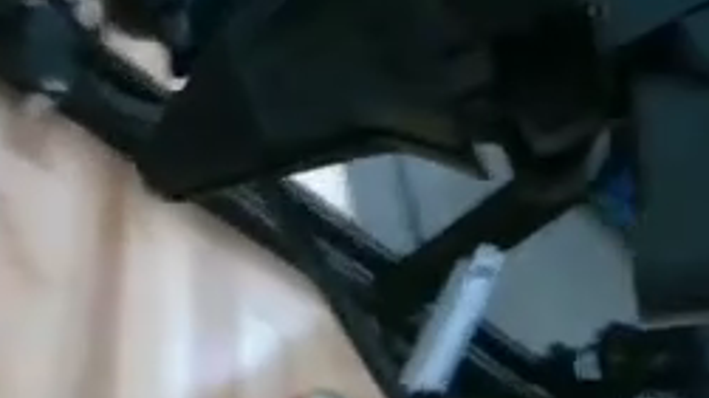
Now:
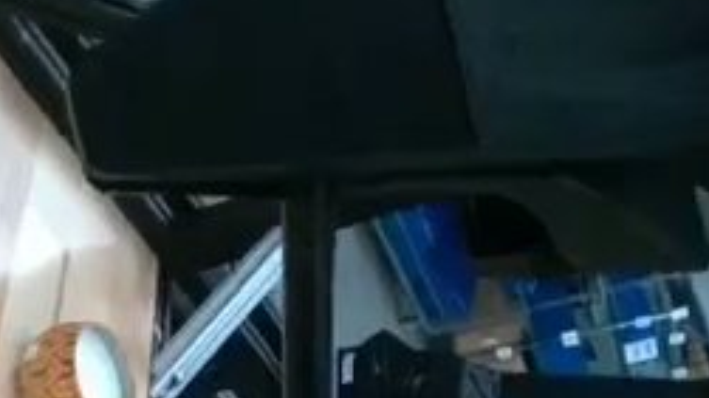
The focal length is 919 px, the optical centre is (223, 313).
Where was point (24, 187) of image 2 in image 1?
[235, 296]
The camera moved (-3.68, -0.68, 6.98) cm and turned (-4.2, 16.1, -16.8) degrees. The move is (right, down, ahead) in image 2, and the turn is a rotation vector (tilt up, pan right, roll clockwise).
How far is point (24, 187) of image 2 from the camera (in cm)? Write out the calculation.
Same point in image 1: (235, 296)
Lens distortion: small
With the camera's turn undone = (235, 296) rotated by (4.2, -16.1, 16.8) degrees = (-11, 193)
Shift in x = -11 − 24 = -35 px
Pixels from centre = -11 − 223 = -234 px
Depth = (focal length × move right − pixels from centre × move ahead) ÷ shift = (919 × (-3.68) − (-234) × 6.98) ÷ (-35) = (-3381.92 − (-1633.32)) ÷ (-35) = -1748.6 ÷ (-35) = 50.0 cm
